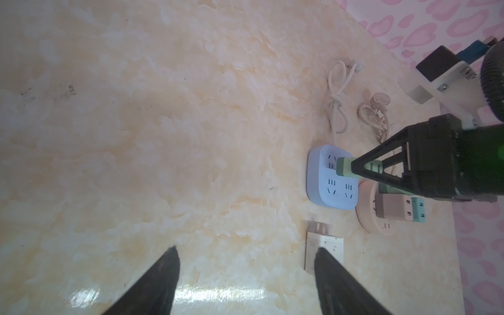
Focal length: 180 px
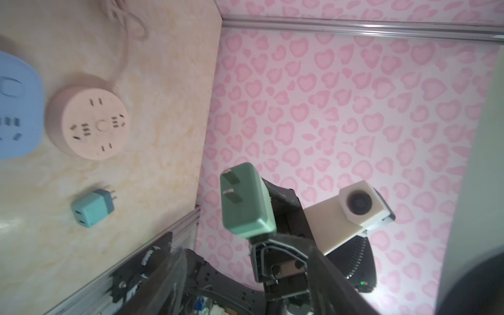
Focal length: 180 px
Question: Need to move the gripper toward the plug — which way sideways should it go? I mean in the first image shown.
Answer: Right

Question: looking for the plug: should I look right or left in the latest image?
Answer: Left

